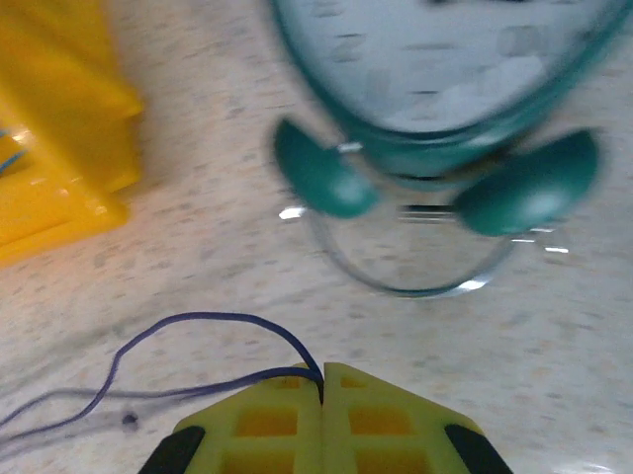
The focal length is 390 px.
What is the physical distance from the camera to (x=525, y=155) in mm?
81

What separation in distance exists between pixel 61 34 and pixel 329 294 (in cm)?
12.9

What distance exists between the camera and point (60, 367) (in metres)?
0.165

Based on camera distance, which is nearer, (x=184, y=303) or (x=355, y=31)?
(x=355, y=31)

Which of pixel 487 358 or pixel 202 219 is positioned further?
pixel 202 219

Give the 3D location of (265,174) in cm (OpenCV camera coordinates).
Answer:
(-2.0, -2.5, 14.7)

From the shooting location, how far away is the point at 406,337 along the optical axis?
127 mm

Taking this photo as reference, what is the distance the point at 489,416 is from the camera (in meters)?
0.118

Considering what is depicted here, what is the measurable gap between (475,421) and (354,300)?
53 mm

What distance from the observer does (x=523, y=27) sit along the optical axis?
0.279 ft

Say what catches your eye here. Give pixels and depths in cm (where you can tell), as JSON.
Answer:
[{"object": "blue-purple wire", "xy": [223, 321]}, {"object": "teal alarm clock", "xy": [435, 99], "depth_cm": 9.1}]

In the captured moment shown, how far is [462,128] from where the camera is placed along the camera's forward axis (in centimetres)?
7.7

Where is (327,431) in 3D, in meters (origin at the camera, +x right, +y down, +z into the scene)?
(0.002, 0.031, 0.062)

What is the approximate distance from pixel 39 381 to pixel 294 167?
0.158m

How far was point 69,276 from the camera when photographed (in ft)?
0.554

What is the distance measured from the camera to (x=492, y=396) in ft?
0.388
